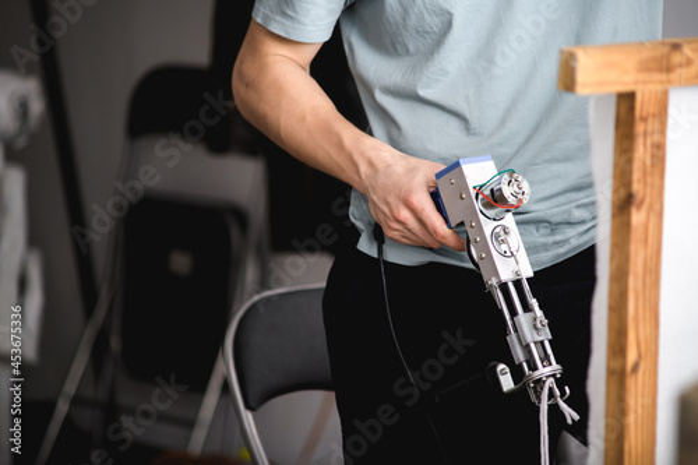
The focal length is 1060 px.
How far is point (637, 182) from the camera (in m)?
1.159
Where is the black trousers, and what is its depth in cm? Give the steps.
Pixel: (444, 362)
Opposite edges: (332, 362), (587, 362)
Apparent size = 587 − 332 = 255 px
Physical size ≈ 38.5 cm
Depth = focal length × physical size ÷ apparent size = 1060 × 38.5 ÷ 255 = 160.0 cm
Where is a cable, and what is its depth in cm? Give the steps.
Pixel: (395, 341)
Opposite edges: (373, 226), (446, 464)
Apparent size = √((446 − 373)² + (464 − 226)²) = 249 px
Physical size ≈ 37.7 cm
Depth = focal length × physical size ÷ apparent size = 1060 × 37.7 ÷ 249 = 160.5 cm
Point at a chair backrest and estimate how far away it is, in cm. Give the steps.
Pixel: (275, 353)
Opposite edges: (250, 454), (300, 286)
Apparent size = √((300 − 250)² + (454 − 286)²) = 175 px
Physical size ≈ 38.3 cm
Depth = focal length × physical size ÷ apparent size = 1060 × 38.3 ÷ 175 = 232.0 cm
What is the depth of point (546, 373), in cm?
131.8
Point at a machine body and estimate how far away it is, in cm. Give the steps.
Pixel: (503, 266)
Opposite edges: (466, 159), (539, 402)
Apparent size = √((539 − 466)² + (402 − 159)²) = 254 px
Physical size ≈ 32.8 cm
Depth = focal length × physical size ÷ apparent size = 1060 × 32.8 ÷ 254 = 136.9 cm
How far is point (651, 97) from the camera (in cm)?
114.5
